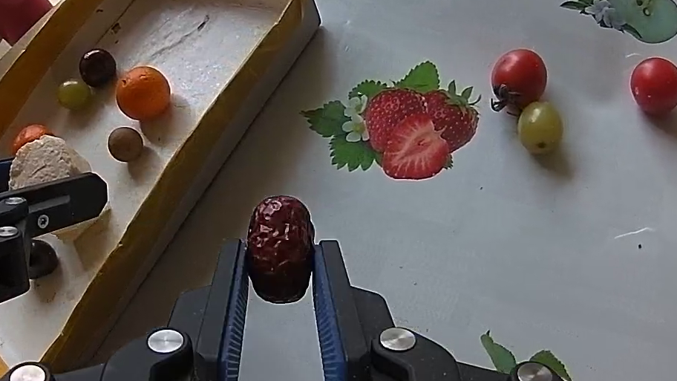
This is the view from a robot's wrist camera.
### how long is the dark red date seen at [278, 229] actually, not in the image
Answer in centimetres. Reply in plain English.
The maximum extent of the dark red date seen at [278, 229] is roughly 3.0 centimetres.

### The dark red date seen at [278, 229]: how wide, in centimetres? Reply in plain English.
Side to side, the width of the dark red date seen at [278, 229] is about 1.7 centimetres.

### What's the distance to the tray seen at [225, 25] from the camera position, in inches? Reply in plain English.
In camera coordinates, the tray seen at [225, 25] has a depth of 12.5 inches.

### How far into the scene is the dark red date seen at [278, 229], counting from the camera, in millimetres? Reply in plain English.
The dark red date seen at [278, 229] lies at roughly 122 millimetres from the camera.

